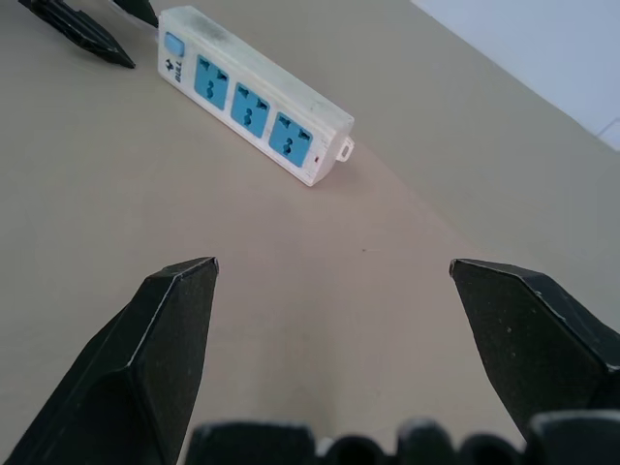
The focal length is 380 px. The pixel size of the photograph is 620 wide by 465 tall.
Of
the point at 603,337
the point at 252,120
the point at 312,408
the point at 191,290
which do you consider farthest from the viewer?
the point at 252,120

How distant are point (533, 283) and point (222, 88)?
0.27 m

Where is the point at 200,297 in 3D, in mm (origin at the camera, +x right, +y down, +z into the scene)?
(-25, 16, 89)

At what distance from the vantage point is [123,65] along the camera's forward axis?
32.6cm

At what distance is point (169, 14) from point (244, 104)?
0.09 metres

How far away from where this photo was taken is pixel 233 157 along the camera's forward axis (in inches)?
12.32

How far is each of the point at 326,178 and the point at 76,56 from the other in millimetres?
234

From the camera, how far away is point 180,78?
312 millimetres

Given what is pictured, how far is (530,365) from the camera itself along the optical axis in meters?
0.07

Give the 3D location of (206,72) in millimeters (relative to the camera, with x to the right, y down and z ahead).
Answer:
(-75, -122, 291)

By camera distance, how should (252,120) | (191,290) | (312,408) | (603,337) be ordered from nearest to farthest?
(603,337) < (191,290) < (312,408) < (252,120)

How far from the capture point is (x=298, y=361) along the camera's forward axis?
22.6 cm

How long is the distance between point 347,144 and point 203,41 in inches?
5.14

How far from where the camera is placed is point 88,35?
29.4cm

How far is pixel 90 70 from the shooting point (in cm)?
31.5

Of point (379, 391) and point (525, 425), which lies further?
point (379, 391)

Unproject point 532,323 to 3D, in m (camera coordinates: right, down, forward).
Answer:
(0.042, 0.017, 0.070)

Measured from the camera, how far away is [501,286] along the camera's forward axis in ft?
0.26

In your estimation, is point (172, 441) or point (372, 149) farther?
point (372, 149)

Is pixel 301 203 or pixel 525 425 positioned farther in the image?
pixel 301 203

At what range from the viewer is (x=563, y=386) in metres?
0.06

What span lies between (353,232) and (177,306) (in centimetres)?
24.1

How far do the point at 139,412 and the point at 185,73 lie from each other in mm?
298
